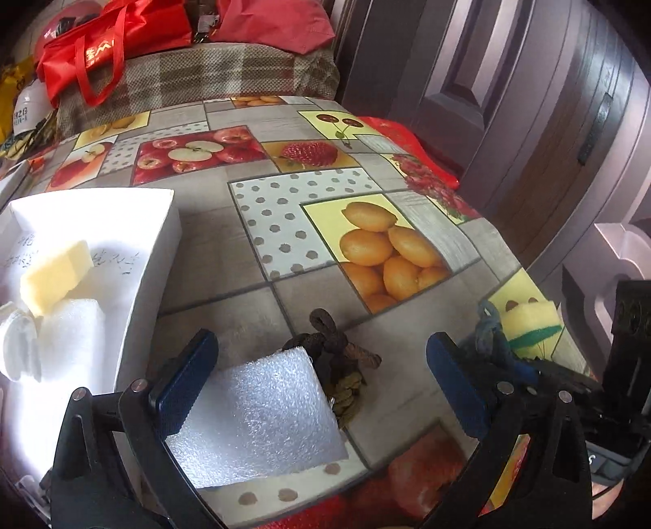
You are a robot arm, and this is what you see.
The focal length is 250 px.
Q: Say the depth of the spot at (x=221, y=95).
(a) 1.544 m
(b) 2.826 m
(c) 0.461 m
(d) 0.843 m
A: c
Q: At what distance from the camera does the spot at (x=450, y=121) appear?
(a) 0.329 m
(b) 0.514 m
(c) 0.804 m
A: b
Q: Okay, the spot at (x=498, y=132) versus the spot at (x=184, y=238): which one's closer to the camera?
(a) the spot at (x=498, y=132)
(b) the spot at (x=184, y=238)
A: b
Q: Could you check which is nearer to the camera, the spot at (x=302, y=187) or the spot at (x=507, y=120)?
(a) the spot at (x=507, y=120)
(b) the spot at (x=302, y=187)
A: b
